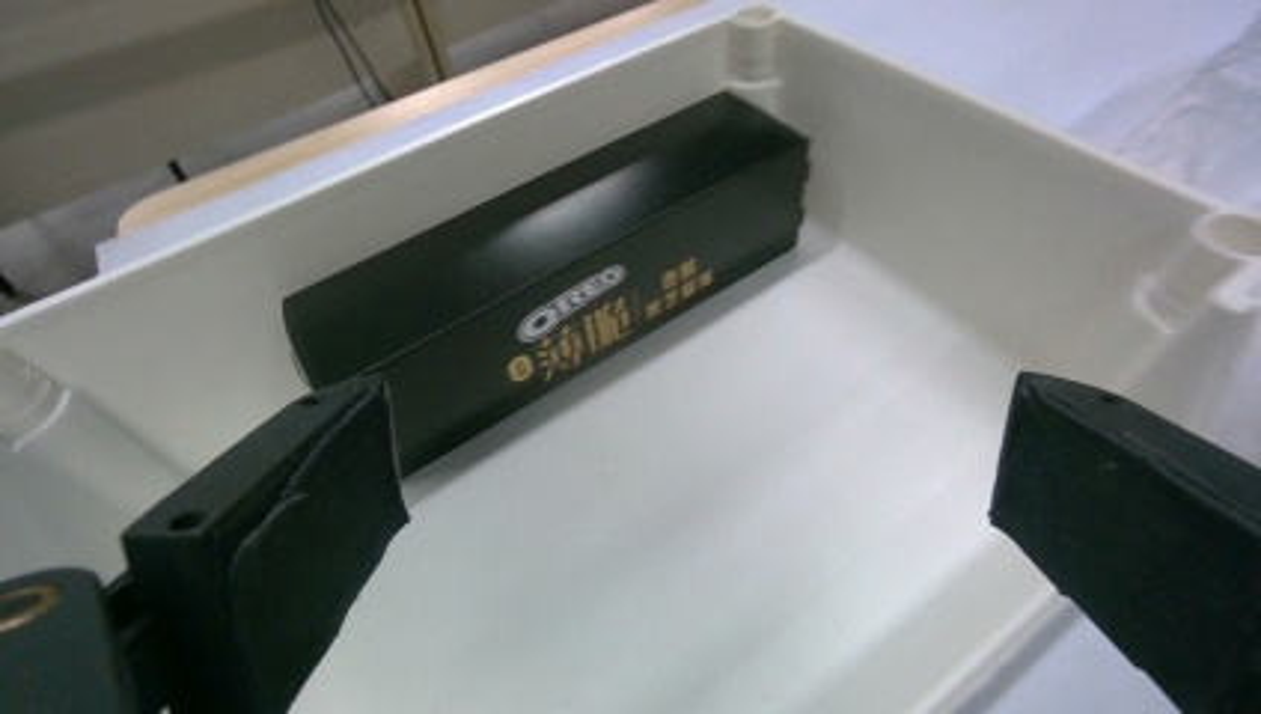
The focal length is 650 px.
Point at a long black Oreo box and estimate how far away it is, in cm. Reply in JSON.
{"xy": [483, 310], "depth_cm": 19.8}
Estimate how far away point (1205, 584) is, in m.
0.064
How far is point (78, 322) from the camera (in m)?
0.187
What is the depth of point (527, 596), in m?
0.197
